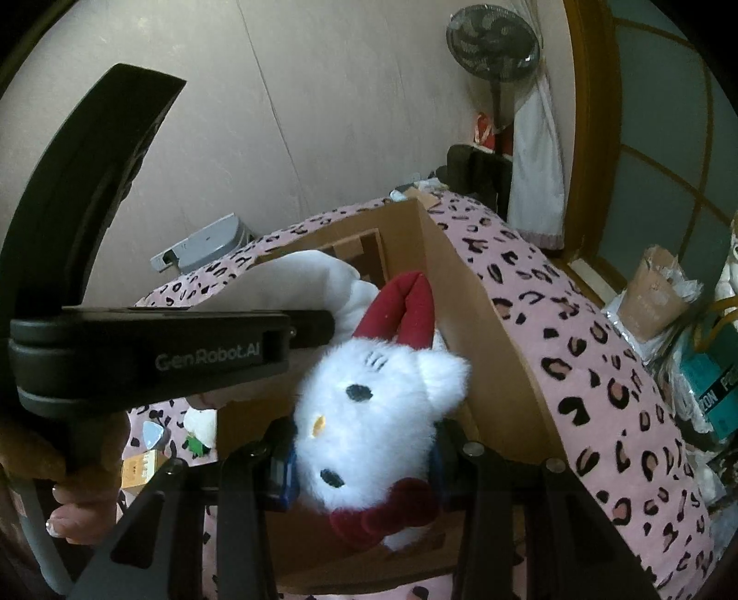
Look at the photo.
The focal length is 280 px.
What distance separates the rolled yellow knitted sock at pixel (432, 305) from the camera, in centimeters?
I can't see the rolled yellow knitted sock here.
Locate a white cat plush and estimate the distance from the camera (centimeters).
(369, 416), 7.6 cm
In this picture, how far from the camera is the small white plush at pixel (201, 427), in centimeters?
27.1 cm
